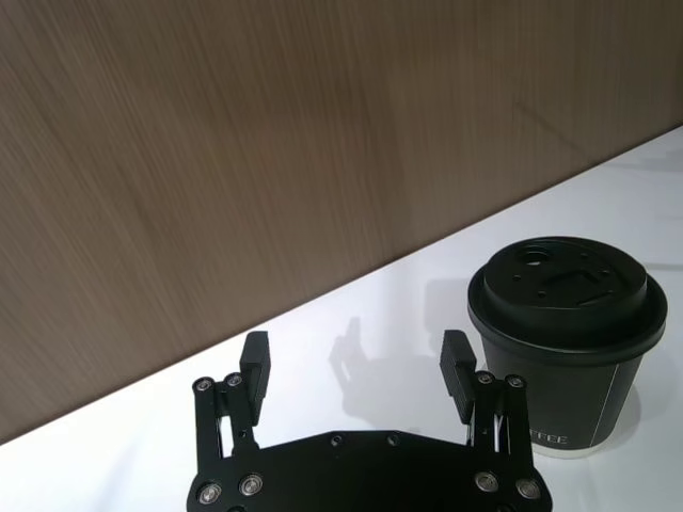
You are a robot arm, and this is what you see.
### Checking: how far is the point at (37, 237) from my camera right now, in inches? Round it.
approximately 12 in

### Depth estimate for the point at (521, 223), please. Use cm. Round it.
approximately 46 cm

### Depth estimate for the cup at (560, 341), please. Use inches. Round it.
approximately 7 in

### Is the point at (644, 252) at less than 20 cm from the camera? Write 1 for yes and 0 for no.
0

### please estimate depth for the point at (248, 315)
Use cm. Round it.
approximately 40 cm

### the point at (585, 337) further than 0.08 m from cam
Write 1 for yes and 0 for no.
1

